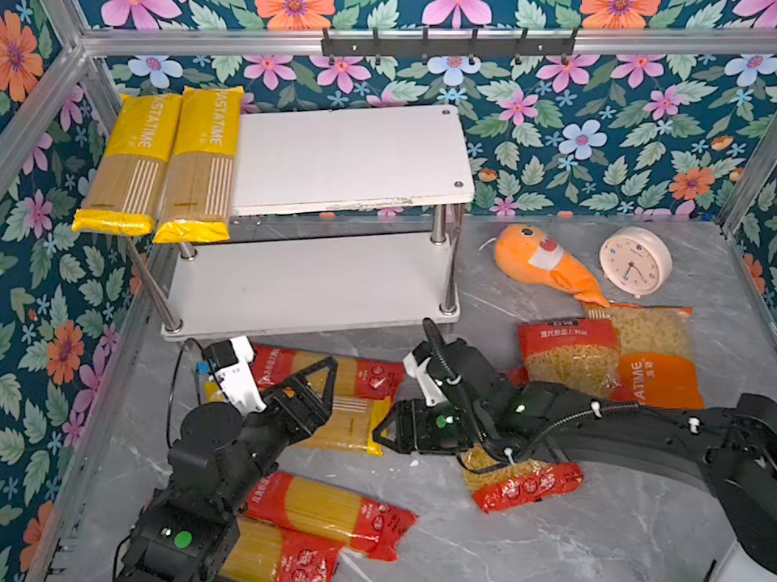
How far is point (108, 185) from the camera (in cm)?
75.9
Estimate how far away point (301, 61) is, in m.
0.995
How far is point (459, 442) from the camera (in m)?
0.729
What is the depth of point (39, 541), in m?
0.895
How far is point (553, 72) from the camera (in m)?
1.015
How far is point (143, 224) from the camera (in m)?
0.731
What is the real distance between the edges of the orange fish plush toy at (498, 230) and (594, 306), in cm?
21.9
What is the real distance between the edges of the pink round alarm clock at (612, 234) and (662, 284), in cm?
12.5
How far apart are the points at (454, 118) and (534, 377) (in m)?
0.419
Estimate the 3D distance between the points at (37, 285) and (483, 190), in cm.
79.8
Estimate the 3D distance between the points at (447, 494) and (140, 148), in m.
0.656
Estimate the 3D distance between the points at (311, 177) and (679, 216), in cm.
78.3
